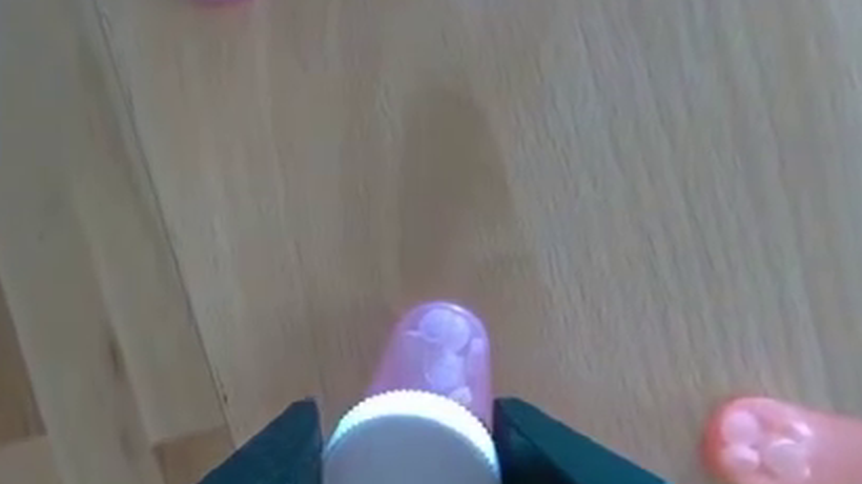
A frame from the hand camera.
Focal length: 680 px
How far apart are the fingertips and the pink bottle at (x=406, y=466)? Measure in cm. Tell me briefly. Measured from the fingertips, the pink bottle at (x=406, y=466) is 1.3cm away.
